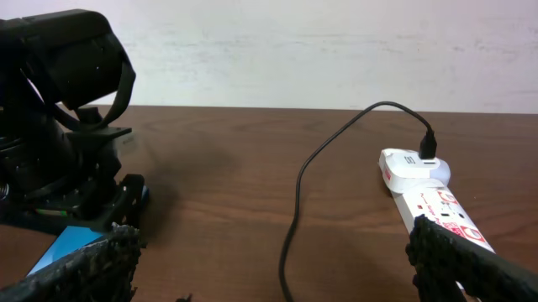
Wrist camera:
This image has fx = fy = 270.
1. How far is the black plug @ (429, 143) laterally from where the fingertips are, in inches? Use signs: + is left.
-7.6
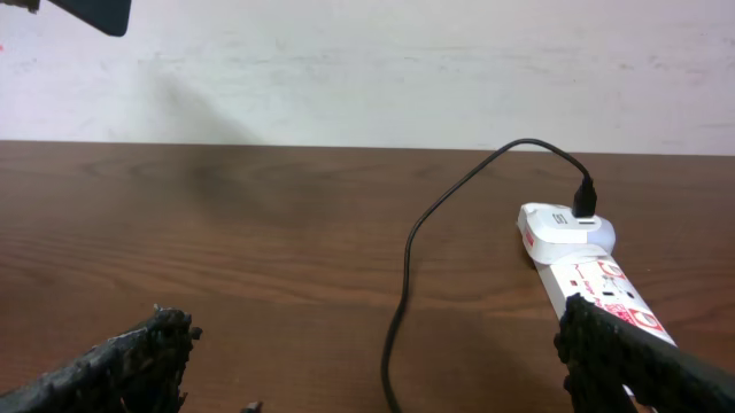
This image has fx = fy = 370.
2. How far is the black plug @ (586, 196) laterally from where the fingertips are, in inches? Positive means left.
-7.6
